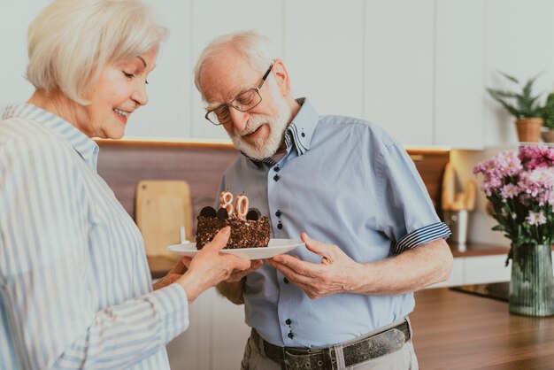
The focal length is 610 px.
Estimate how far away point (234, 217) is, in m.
1.334
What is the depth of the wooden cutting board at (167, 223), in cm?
292.6
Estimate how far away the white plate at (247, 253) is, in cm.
110.8
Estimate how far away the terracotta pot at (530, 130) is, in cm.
354.3
